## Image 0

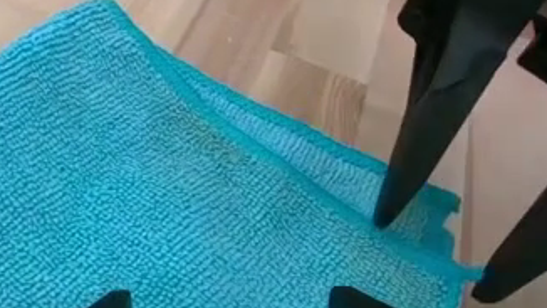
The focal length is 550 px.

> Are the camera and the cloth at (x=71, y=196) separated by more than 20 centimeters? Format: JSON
{"answer": false}
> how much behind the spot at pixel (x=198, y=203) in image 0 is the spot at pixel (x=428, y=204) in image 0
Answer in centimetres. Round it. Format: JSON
{"answer_cm": 3}
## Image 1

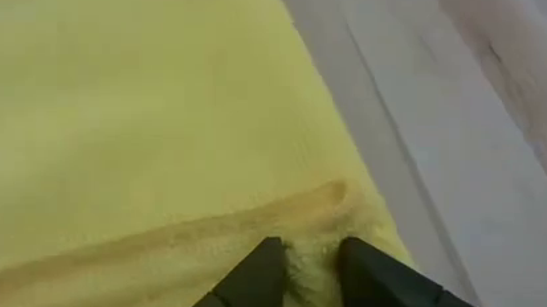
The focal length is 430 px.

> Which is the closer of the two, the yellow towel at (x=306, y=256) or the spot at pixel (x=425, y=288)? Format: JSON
{"answer": "spot at pixel (x=425, y=288)"}
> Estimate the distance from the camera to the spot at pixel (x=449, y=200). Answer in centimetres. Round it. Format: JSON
{"answer_cm": 13}
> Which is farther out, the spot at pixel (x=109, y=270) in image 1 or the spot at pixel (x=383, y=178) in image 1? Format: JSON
{"answer": "spot at pixel (x=383, y=178) in image 1"}
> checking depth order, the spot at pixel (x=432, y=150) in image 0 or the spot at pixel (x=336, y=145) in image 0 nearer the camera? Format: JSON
{"answer": "spot at pixel (x=432, y=150) in image 0"}
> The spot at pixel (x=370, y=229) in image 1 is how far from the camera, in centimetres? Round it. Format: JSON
{"answer_cm": 11}
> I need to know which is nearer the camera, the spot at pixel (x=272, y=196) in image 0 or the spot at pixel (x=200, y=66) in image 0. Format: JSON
{"answer": "spot at pixel (x=272, y=196) in image 0"}
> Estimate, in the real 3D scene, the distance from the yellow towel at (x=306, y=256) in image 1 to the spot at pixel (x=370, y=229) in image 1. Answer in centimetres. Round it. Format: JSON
{"answer_cm": 2}
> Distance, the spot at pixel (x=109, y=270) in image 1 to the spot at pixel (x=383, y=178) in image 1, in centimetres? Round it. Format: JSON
{"answer_cm": 8}
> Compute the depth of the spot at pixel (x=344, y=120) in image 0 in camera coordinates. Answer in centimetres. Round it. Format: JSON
{"answer_cm": 22}
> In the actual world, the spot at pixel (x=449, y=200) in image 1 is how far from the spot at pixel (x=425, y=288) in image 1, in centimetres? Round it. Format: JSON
{"answer_cm": 6}
